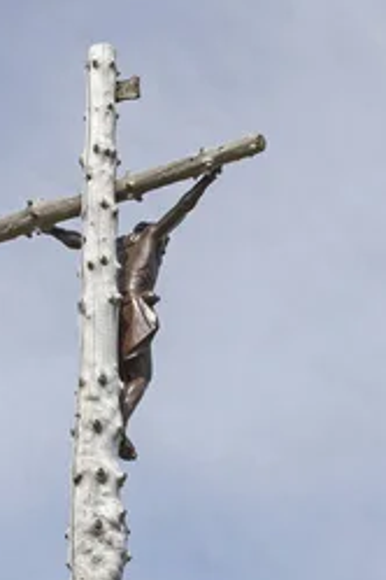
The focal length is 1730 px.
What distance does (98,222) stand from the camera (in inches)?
611

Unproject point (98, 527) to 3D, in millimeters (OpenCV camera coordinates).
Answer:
(-761, 1917, 13917)

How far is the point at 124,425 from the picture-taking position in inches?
587

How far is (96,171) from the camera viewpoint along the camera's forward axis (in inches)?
620

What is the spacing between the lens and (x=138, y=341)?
1511cm

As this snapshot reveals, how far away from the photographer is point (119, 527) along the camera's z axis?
13964mm

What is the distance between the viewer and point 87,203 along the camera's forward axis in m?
15.6

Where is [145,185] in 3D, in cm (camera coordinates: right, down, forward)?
(-44, -97, 1614)

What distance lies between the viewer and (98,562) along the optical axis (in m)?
13.7

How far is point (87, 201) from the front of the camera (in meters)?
15.6

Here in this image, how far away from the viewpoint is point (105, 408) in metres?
14.5

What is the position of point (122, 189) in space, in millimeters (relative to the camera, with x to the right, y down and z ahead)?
(-657, -921, 16070)
